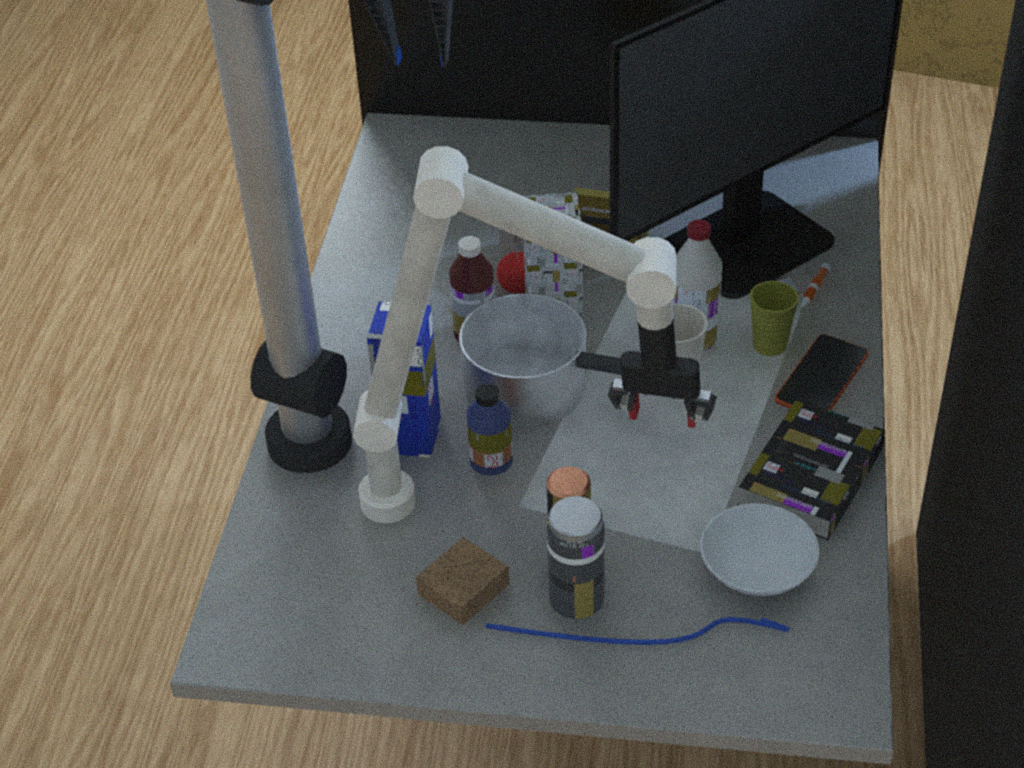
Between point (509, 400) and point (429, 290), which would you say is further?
point (509, 400)

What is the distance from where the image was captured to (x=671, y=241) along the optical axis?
2.580 meters

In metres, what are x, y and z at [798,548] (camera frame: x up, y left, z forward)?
(-0.202, -0.352, 2.128)

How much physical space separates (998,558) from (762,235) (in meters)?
0.583

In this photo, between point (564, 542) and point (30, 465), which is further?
point (30, 465)

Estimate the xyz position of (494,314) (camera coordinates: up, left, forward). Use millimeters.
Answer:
(96, 24, 2380)

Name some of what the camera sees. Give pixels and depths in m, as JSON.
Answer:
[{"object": "cup", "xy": [772, 316], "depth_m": 2.342}]

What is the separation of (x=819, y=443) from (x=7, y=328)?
91.49 inches

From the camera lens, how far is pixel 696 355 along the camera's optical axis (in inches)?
90.93

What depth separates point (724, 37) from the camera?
2280 millimetres

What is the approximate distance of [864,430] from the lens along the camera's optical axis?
2.244 m

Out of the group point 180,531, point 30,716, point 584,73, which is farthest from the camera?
point 180,531

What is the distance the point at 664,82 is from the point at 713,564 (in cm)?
63.2

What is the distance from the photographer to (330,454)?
225.8 centimetres

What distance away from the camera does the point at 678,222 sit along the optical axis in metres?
2.630

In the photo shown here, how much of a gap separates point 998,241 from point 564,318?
70.5 centimetres

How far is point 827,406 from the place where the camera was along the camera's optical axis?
231.7 centimetres

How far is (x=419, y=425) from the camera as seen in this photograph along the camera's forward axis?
2244 millimetres
